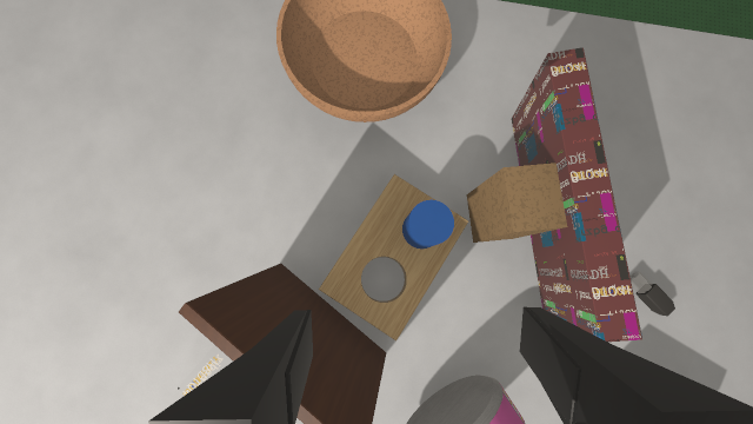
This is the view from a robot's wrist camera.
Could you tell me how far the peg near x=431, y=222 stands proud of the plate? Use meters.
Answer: 0.05
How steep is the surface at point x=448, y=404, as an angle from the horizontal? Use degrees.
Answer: 90
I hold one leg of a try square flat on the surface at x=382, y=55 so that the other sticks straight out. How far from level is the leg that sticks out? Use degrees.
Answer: 90
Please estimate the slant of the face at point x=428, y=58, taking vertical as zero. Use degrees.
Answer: 43
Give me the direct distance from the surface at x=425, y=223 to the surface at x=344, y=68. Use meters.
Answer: 0.17
